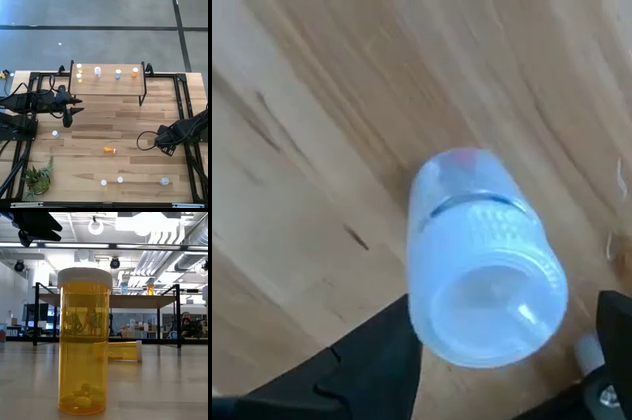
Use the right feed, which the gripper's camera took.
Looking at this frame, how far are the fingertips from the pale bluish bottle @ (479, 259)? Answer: 3.5 centimeters
